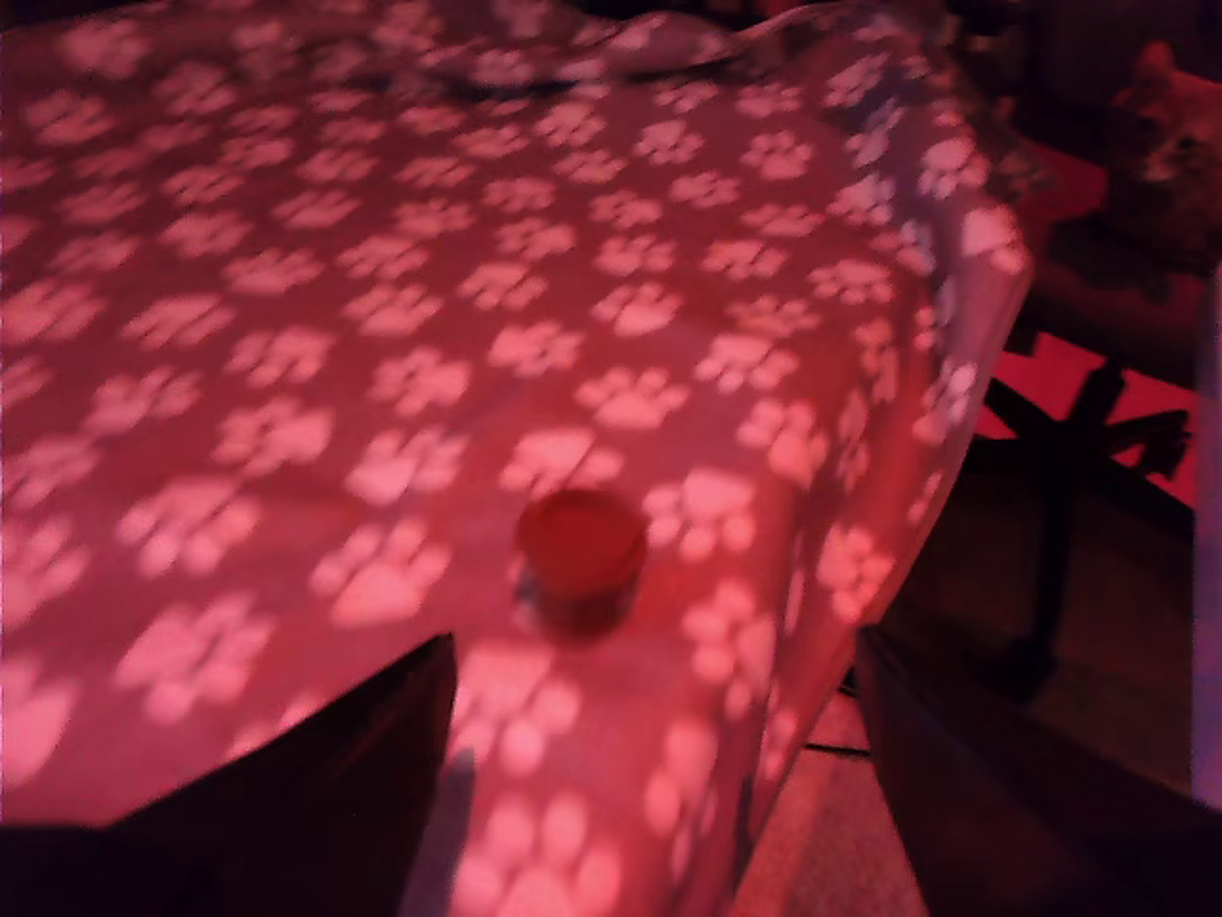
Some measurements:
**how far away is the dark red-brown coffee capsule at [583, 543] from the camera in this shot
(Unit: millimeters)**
It's 191 mm away.

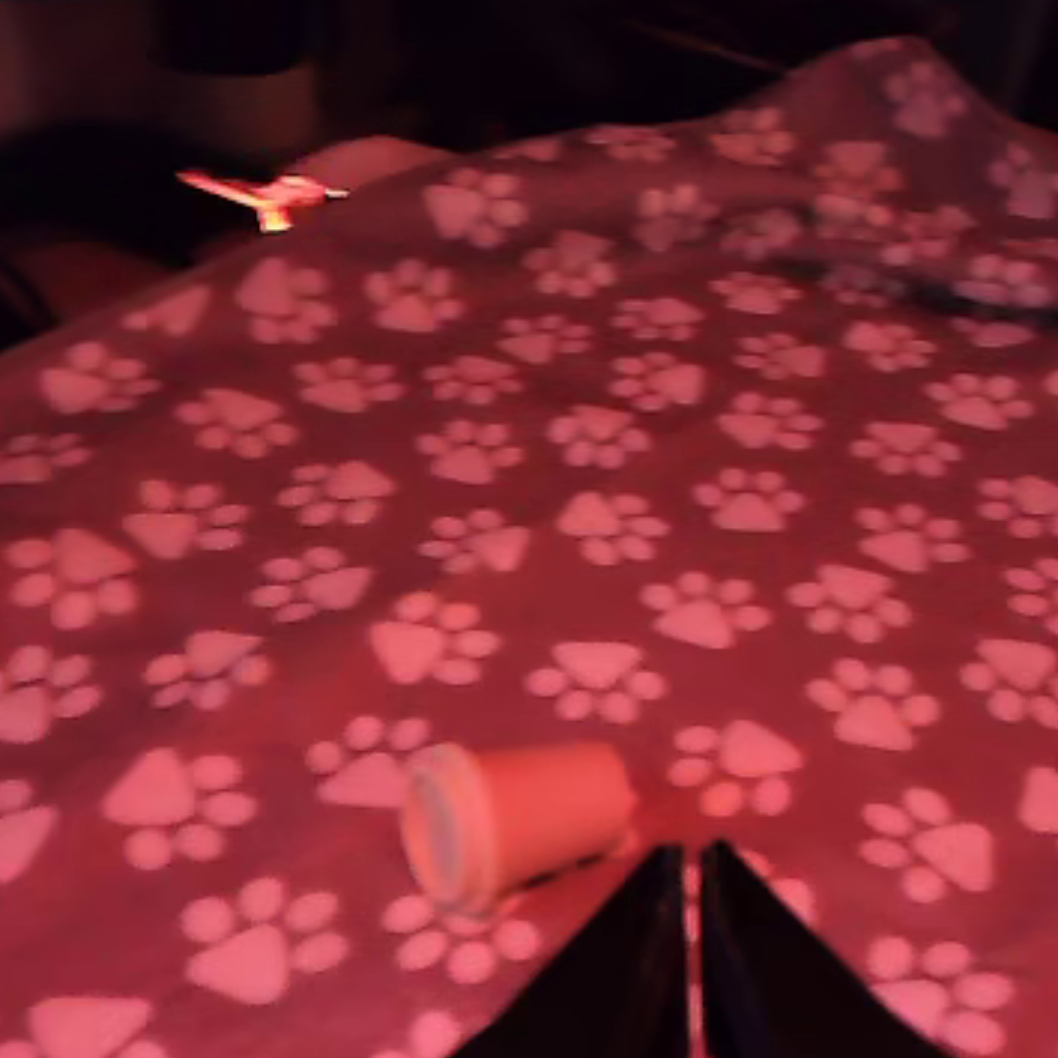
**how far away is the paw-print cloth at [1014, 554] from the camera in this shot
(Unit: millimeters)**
It's 395 mm away.

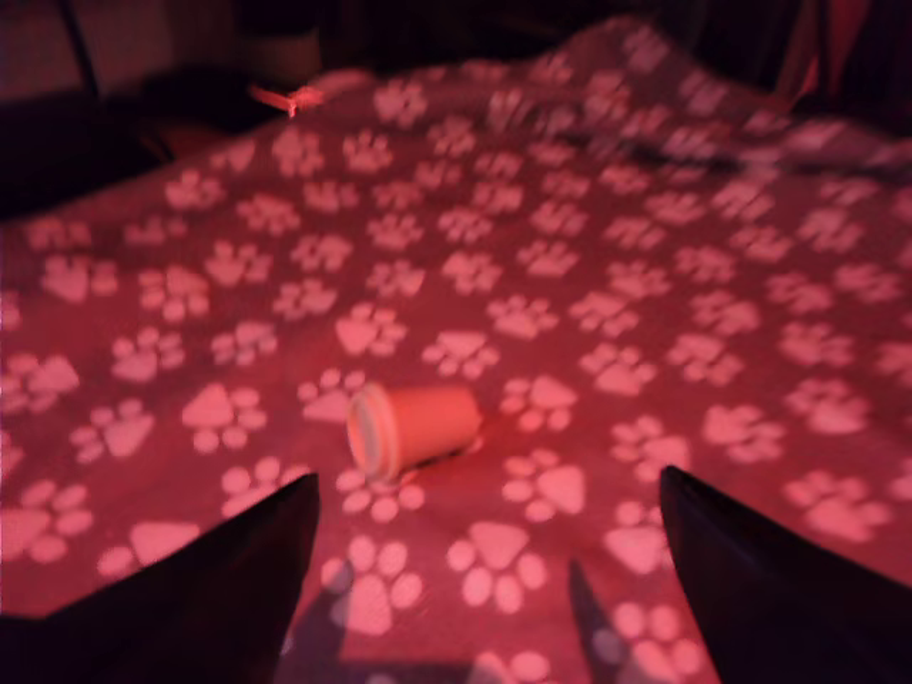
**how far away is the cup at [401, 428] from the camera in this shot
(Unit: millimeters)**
It's 224 mm away.

